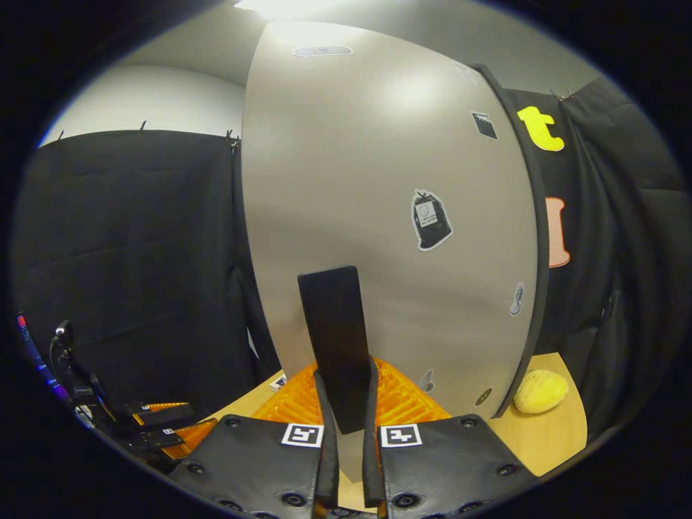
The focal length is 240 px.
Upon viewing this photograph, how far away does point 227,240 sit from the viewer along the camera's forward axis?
1.11 meters

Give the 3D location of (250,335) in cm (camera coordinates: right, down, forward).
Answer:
(-54.2, 48.4, 115.2)

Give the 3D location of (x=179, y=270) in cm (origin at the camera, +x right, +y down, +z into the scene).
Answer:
(-78.4, 5.4, 87.0)

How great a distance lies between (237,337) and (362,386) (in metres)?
1.16

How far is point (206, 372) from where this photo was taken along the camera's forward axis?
0.85 m

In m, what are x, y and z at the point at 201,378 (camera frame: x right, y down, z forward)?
(-0.721, 0.657, 0.822)

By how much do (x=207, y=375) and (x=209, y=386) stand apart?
0.07 meters

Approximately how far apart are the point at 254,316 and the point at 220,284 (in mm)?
274

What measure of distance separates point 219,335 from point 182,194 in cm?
83.4

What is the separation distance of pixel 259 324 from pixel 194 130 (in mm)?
1603

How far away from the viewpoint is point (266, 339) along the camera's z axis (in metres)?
1.16

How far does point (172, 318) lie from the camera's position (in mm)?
797

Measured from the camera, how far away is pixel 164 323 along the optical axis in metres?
0.76

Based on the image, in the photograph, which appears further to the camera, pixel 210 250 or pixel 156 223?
pixel 210 250

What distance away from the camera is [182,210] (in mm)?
912

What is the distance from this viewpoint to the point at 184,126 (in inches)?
41.86

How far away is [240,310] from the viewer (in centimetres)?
109.9

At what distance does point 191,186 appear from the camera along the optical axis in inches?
37.70

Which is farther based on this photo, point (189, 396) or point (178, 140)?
point (178, 140)

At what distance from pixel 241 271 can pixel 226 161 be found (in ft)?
2.51
